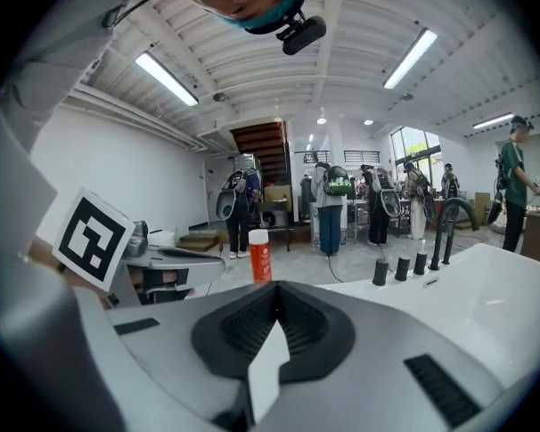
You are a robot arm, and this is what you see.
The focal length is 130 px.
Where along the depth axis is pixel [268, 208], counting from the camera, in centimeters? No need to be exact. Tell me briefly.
Close to 229 cm.
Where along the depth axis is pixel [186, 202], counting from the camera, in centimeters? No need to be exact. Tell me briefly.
Close to 327 cm.
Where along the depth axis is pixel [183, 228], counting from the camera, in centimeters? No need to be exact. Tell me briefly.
Close to 312 cm.
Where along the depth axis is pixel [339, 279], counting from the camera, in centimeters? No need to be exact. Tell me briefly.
Close to 130 cm.
